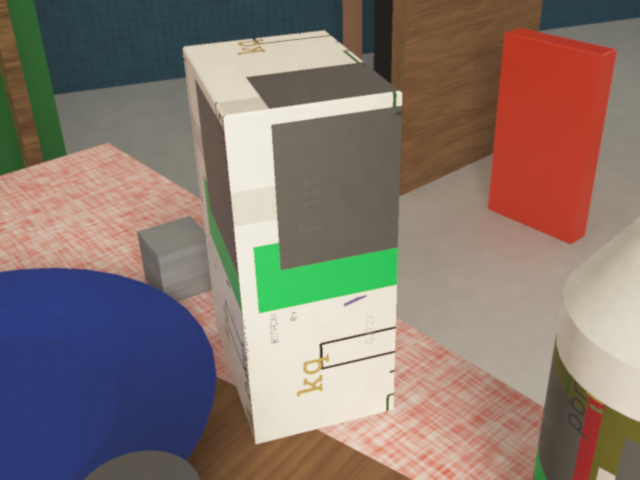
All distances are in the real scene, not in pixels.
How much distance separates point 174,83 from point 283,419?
3.307 m

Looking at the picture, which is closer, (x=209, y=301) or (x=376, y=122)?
(x=376, y=122)

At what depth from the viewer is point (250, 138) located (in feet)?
0.885

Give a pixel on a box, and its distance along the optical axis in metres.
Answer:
(299, 225), 0.294 metres

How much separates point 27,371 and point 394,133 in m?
0.230

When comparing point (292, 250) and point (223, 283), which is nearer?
point (292, 250)

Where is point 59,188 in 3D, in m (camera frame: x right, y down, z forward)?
(-0.199, -0.039, 0.577)

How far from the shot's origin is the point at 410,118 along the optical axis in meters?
2.338

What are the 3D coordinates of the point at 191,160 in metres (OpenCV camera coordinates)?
(-0.466, -0.288, 2.742)

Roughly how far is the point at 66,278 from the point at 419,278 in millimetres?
1656

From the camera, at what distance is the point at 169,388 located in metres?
0.360

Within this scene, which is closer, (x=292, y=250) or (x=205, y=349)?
(x=292, y=250)

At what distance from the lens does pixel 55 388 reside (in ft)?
1.228

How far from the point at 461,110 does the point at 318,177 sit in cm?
229.4

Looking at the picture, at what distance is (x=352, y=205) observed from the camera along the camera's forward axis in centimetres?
29.7

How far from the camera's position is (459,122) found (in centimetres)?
251.2

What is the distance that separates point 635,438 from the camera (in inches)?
8.36

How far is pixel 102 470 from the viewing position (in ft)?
0.595
